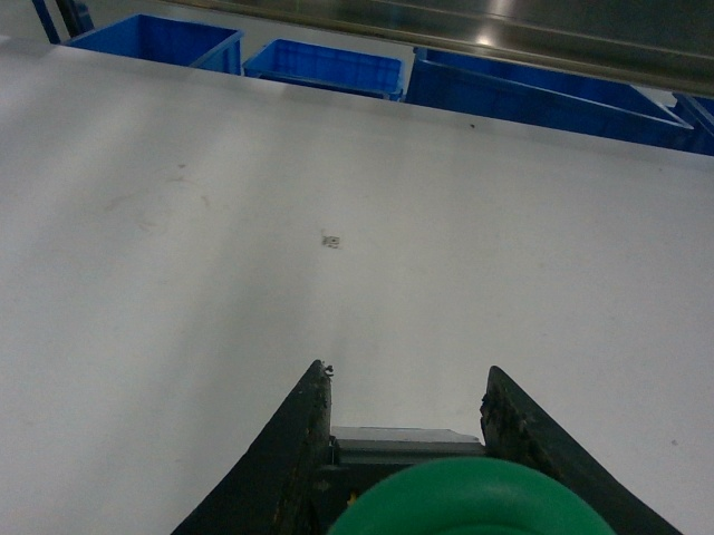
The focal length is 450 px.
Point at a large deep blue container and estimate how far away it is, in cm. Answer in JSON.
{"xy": [454, 83], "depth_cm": 72.8}
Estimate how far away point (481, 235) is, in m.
0.39
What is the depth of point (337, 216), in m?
0.38
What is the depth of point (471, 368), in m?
0.30
